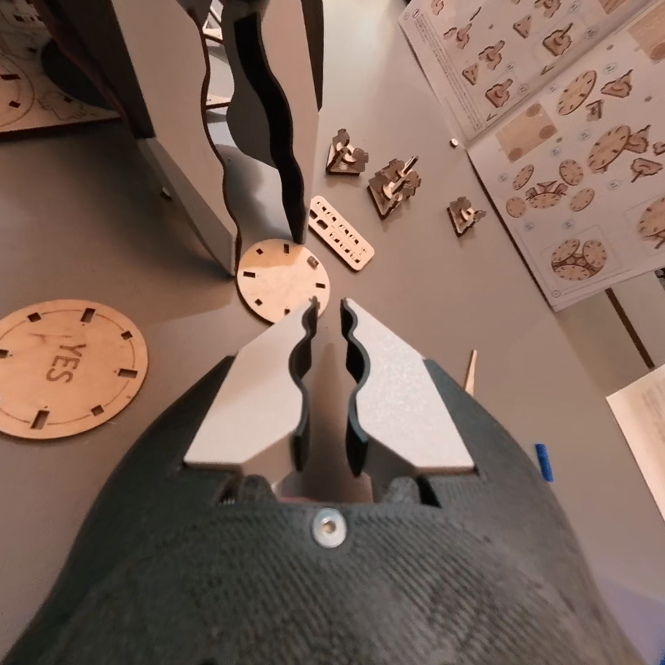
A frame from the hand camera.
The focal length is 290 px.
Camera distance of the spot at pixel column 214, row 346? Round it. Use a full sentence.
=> The depth at the spot at pixel column 214, row 346 is 14 cm.
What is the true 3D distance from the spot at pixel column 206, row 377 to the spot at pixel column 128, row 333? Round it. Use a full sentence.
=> A straight line from the spot at pixel column 206, row 377 to the spot at pixel column 128, row 333 would be 6 cm long.
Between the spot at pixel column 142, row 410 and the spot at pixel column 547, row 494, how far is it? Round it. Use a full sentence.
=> The spot at pixel column 547, row 494 and the spot at pixel column 142, row 410 sit about 13 cm from each other.
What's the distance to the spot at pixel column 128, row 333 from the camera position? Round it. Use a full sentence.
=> The depth at the spot at pixel column 128, row 333 is 12 cm.
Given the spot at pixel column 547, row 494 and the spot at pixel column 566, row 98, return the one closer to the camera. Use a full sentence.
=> In the depth comparison of the spot at pixel column 547, row 494 and the spot at pixel column 566, row 98, the closer one is the spot at pixel column 547, row 494.
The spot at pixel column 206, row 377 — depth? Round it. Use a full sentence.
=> The spot at pixel column 206, row 377 sits 9 cm from the camera.
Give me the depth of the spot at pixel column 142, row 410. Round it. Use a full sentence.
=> The spot at pixel column 142, row 410 has a depth from the camera of 12 cm.
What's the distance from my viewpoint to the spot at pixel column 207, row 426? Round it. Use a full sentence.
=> The range from the camera to the spot at pixel column 207, row 426 is 7 cm.
